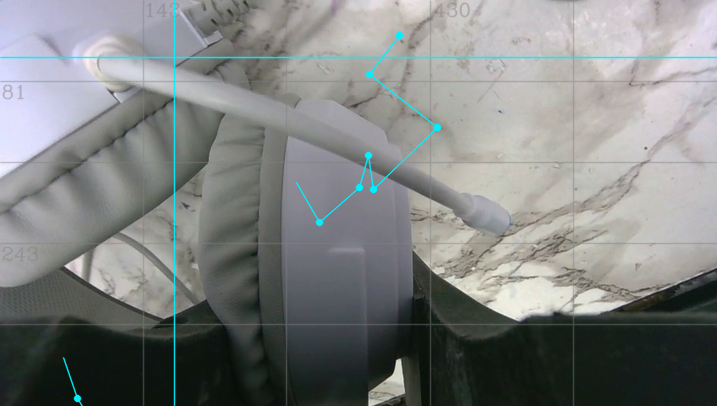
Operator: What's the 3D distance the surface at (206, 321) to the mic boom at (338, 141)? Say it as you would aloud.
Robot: five centimetres
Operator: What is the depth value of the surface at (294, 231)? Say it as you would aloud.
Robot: nine centimetres
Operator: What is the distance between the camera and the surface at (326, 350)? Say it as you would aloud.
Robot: nine centimetres
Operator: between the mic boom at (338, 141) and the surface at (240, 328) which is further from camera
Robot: the mic boom at (338, 141)
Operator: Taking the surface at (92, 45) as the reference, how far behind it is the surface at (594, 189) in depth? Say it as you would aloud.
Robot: nine centimetres
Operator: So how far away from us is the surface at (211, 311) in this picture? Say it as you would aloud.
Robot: eight centimetres
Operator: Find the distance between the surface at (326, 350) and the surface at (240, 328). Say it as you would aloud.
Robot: three centimetres
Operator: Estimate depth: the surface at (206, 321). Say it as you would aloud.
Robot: seven centimetres
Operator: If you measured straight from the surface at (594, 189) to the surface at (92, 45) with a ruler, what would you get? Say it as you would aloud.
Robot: twenty-two centimetres
